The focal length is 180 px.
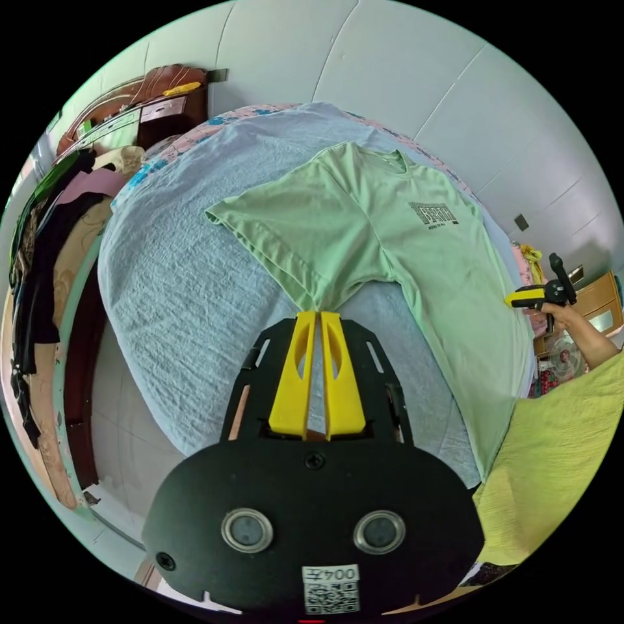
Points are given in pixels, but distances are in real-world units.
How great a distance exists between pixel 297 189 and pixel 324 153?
17.4 centimetres

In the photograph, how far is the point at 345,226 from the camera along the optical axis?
28.3cm

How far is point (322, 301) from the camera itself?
9.12 inches

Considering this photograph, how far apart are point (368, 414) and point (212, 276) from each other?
0.769 feet

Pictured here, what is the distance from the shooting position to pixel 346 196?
309 millimetres

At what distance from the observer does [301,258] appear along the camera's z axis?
247 mm

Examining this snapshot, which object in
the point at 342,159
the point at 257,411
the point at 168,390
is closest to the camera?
the point at 257,411

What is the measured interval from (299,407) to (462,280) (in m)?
0.479

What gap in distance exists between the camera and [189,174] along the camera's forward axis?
0.770 ft

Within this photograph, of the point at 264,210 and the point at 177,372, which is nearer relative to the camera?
the point at 177,372

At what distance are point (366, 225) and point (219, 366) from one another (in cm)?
31.8

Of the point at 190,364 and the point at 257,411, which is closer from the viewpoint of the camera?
the point at 257,411

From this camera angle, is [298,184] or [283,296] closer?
[283,296]

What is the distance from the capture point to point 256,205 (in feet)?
0.814

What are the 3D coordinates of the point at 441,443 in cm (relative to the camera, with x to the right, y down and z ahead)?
(21.6, 21.5, 22.6)

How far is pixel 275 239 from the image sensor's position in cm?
24.0

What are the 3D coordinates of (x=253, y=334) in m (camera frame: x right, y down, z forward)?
(-0.073, 0.019, 0.206)

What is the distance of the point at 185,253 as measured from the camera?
211 mm

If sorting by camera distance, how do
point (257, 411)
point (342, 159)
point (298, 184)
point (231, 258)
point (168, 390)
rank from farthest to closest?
1. point (342, 159)
2. point (298, 184)
3. point (231, 258)
4. point (168, 390)
5. point (257, 411)

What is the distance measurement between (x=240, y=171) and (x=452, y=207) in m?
0.701

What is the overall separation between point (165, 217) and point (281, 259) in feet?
0.709

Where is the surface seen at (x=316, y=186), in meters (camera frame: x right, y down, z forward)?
(0.001, -0.246, 0.293)

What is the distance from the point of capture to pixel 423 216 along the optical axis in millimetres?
383
